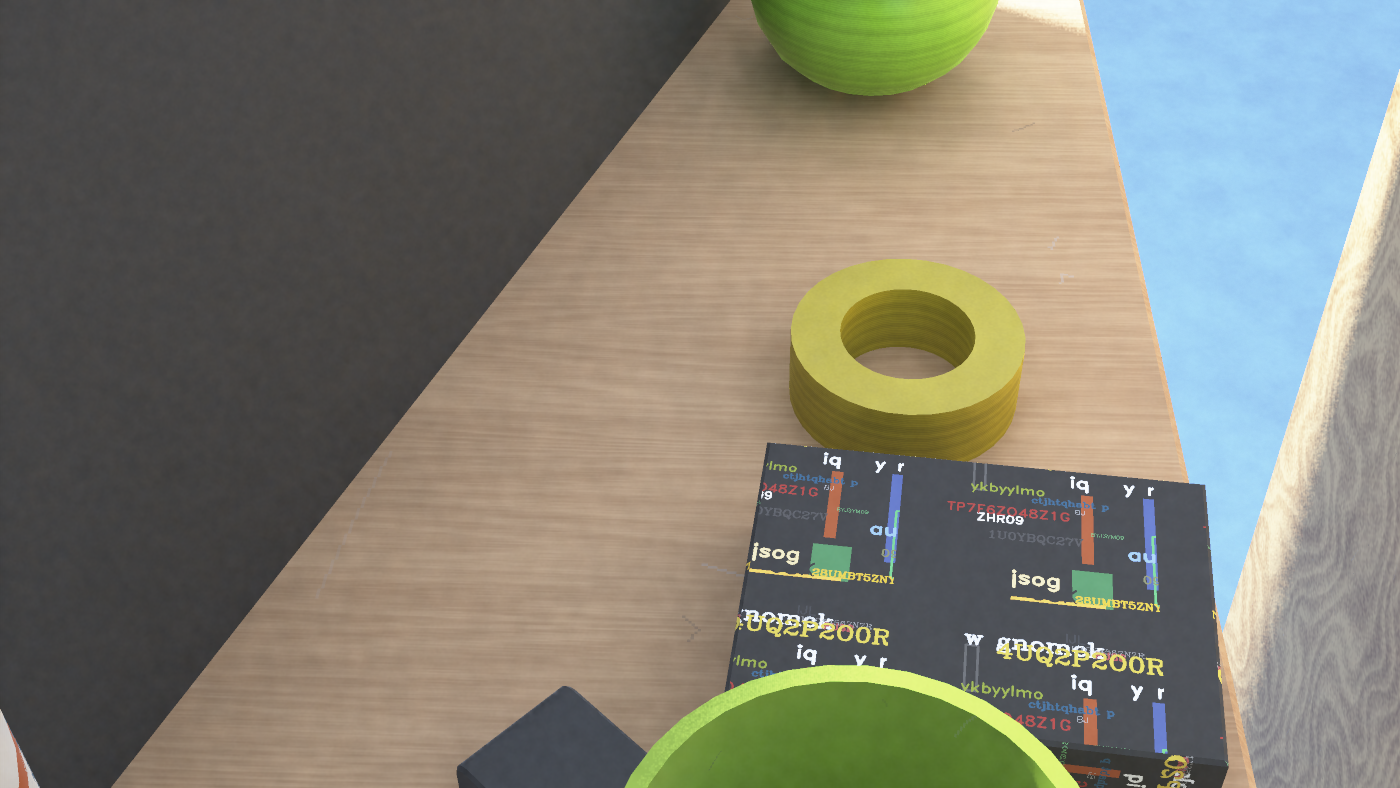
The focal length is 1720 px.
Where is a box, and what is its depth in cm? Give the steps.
Pixel: (1000, 599)
Endpoints: (741, 597), (1218, 643)
Size in the image = √((1218 − 741)² + (643 − 597)²) = 479 px
Actual size ≈ 9.2 cm
Depth = focal length × actual size ÷ size in the image = 1720 × 9.2 ÷ 479 = 33.0 cm
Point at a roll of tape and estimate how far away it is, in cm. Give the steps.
Pixel: (908, 319)
Endpoints: (790, 346), (1021, 368)
Size in the image = √((1021 − 790)² + (368 − 346)²) = 232 px
Actual size ≈ 5.4 cm
Depth = focal length × actual size ÷ size in the image = 1720 × 5.4 ÷ 232 = 40.0 cm
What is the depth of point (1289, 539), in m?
1.043
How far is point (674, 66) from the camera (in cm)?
52.2
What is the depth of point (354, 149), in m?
0.363
